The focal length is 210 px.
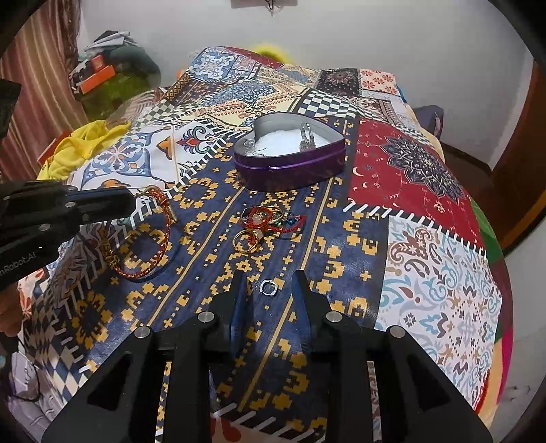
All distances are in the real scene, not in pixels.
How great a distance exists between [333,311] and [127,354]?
81mm

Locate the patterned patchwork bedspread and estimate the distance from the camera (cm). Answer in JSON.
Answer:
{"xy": [427, 245], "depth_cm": 11.8}

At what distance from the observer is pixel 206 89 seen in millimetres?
456

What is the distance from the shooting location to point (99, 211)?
10.1 cm

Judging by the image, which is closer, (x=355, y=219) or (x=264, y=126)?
(x=355, y=219)

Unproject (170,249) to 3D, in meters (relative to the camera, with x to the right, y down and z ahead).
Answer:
(-0.073, 0.018, 0.148)

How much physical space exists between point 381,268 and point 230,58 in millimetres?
686

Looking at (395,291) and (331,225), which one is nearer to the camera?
(395,291)

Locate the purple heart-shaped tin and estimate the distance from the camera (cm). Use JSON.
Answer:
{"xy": [290, 170], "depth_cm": 16.3}

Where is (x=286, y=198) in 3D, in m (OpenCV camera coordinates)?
(0.016, -0.022, 0.171)

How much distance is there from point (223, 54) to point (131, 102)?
0.74 m

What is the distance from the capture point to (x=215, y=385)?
0.08 m

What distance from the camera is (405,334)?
0.06 m

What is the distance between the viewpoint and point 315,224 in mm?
150

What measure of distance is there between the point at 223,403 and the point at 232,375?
1.7cm

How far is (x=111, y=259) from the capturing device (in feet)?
0.41

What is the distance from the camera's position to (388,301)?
103 millimetres

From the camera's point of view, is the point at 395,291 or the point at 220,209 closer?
the point at 395,291

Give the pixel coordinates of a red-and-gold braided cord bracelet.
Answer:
[143, 245]

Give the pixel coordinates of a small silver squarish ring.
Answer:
(269, 287)

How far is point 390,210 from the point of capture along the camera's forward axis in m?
0.14
